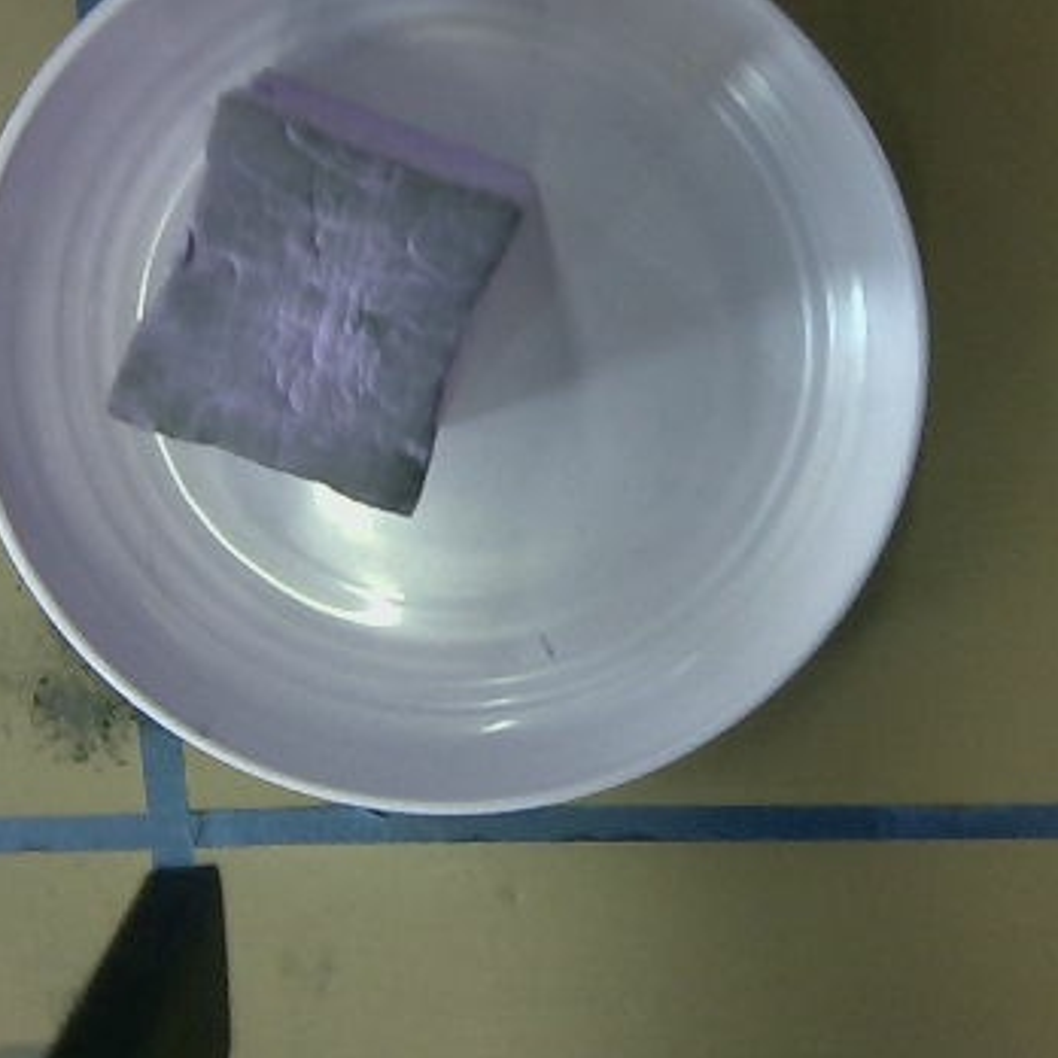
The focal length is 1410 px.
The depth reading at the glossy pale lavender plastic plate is 33.2cm.
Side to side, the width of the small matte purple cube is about 5.8cm.
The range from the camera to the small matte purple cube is 28.9cm.
